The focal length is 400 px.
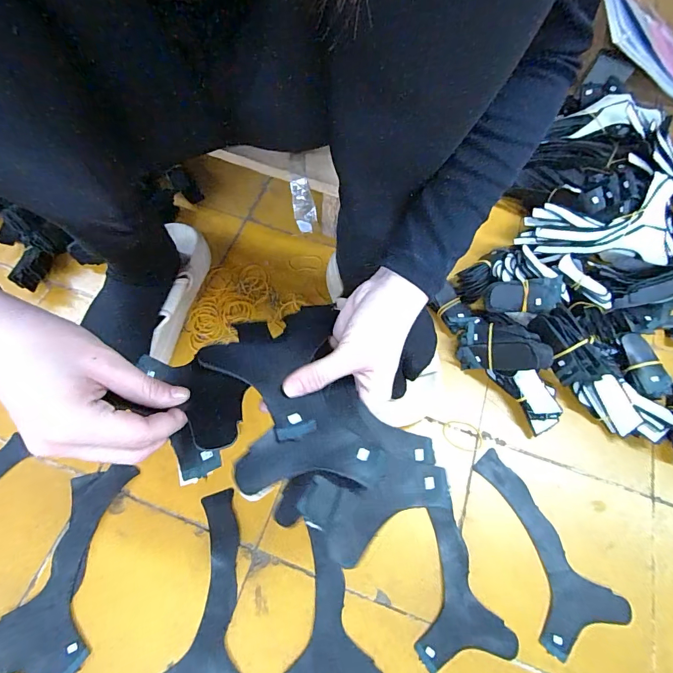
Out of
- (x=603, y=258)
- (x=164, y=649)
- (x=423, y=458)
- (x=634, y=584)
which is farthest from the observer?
(x=603, y=258)

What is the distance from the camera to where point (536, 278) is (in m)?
0.51

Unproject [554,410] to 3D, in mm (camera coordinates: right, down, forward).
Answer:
(250, 85, 475)

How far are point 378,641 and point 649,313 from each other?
19.40 inches

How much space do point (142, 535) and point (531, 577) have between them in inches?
16.11

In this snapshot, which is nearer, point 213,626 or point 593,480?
point 213,626

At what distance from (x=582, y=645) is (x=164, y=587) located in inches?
16.25

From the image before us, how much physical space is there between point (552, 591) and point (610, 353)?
10.60 inches

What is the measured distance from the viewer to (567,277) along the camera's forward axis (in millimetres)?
527

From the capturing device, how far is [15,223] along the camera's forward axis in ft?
1.63

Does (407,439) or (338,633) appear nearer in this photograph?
(407,439)

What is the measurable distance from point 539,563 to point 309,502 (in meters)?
0.31

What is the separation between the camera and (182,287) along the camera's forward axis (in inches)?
18.63

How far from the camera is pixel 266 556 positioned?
0.42 m

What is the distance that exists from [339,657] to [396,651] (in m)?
0.06

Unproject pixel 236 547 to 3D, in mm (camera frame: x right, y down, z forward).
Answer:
(-106, 221, 420)

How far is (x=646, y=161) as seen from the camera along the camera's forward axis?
19.84 inches

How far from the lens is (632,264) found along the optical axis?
0.55 metres

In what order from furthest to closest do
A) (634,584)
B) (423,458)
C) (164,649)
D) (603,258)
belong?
(603,258) → (634,584) → (164,649) → (423,458)

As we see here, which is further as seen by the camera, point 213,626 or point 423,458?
point 213,626

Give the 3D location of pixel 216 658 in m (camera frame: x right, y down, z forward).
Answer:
(-0.114, 0.303, 0.377)

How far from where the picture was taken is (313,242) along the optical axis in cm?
58.9

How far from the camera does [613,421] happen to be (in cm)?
48.3
